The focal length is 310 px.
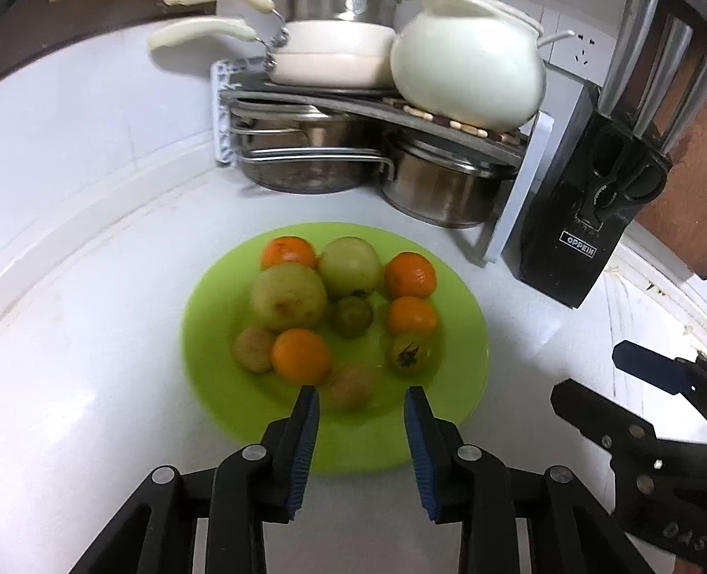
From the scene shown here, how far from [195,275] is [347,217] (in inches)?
6.90

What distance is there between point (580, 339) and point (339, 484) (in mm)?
266

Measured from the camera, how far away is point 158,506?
0.161ft

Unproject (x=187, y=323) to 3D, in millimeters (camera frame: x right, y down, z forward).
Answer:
(-116, 23, 194)

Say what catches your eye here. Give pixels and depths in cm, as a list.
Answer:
- black knife block (588, 215): 23.0 cm
- two-tier rack (365, 104): 27.2 cm
- small brown fruit (350, 387): 16.7 cm
- lime-green plate (213, 377): 17.2 cm

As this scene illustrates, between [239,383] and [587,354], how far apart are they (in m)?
0.307

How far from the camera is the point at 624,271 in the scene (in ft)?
1.169

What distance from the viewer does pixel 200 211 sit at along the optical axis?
333 mm

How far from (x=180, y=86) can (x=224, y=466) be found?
0.445m

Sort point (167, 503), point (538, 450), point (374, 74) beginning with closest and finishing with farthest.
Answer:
point (167, 503) < point (538, 450) < point (374, 74)

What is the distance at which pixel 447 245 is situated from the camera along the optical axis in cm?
33.1

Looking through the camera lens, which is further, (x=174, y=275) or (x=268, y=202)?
(x=268, y=202)

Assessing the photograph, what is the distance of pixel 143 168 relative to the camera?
321 mm

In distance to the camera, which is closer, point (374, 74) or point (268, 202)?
point (374, 74)

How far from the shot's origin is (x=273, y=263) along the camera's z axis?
224mm

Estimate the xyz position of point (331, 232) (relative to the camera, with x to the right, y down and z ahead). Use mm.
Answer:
(-20, -51, 289)

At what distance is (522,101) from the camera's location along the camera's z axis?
0.208m

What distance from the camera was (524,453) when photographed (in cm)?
16.7
